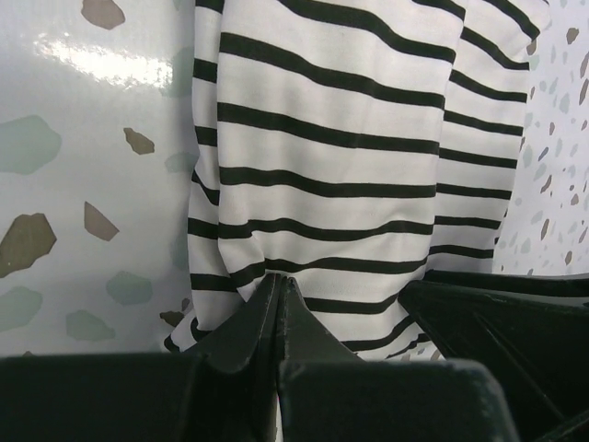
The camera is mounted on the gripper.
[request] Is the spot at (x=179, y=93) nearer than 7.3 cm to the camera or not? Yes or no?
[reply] no
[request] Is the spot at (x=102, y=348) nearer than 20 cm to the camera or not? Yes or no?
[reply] yes
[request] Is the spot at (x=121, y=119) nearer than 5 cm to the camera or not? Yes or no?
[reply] no
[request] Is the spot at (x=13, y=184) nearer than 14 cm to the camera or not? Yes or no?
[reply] yes
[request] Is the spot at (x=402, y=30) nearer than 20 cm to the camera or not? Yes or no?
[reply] yes
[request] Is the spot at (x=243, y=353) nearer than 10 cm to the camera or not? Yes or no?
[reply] yes
